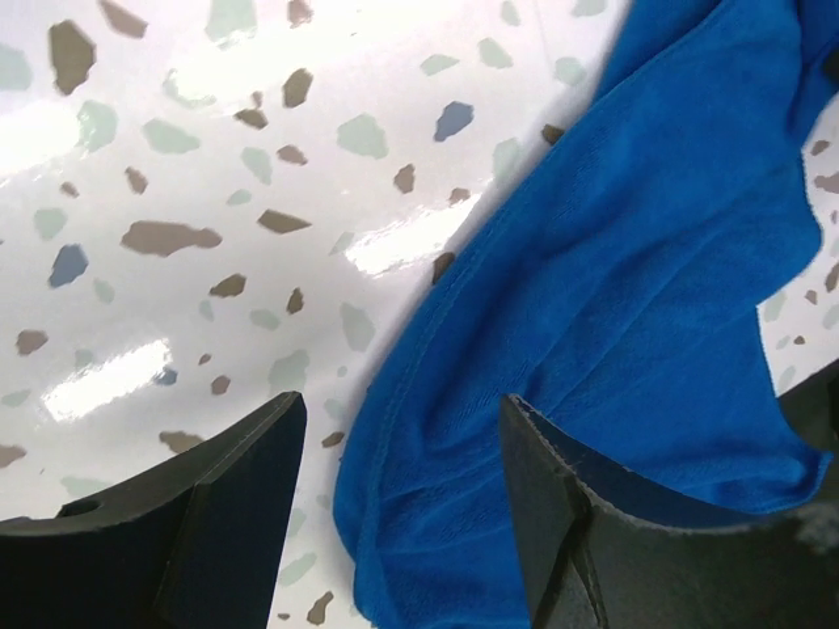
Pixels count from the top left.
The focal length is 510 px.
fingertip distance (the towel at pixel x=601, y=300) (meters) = 0.13
